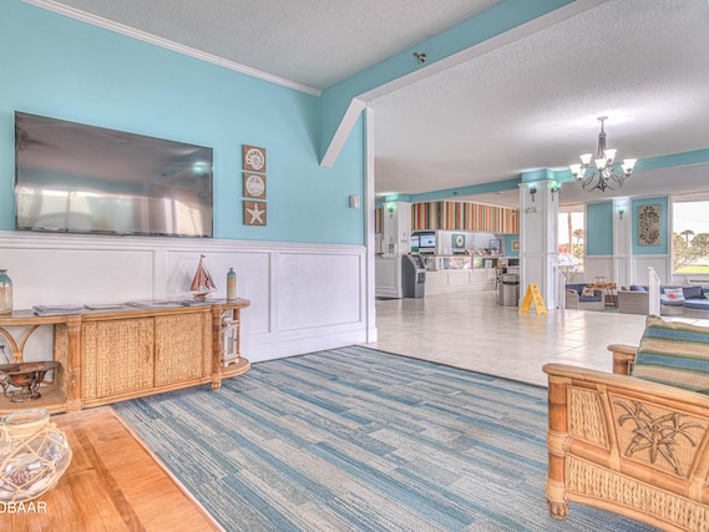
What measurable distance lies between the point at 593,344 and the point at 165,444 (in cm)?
470

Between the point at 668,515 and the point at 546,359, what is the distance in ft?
9.89

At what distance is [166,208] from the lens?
137 inches

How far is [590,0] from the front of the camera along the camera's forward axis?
2.63 metres

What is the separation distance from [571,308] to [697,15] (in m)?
6.85

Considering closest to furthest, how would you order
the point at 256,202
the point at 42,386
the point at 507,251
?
1. the point at 42,386
2. the point at 256,202
3. the point at 507,251

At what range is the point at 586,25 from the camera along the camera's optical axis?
3.33 metres

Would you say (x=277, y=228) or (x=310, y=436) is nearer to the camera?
(x=310, y=436)

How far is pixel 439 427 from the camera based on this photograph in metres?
2.52

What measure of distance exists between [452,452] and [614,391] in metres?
0.98

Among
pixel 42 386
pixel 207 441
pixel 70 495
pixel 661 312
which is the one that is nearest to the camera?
pixel 70 495

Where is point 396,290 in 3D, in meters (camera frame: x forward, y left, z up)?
(11.21, -1.10, -0.65)

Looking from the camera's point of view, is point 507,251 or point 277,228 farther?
point 507,251

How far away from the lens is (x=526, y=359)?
425 cm

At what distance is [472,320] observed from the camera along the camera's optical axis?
6994 millimetres

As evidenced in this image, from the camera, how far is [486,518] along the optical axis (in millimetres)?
1648

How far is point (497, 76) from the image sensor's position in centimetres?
419

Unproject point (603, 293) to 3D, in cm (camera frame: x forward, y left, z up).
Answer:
(933, -536, -59)

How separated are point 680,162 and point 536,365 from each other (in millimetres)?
5729

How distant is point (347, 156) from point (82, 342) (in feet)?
10.7

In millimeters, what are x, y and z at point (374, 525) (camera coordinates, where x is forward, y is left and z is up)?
(1599, -73, -969)

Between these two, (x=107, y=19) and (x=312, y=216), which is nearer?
(x=107, y=19)

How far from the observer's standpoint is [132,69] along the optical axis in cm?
339
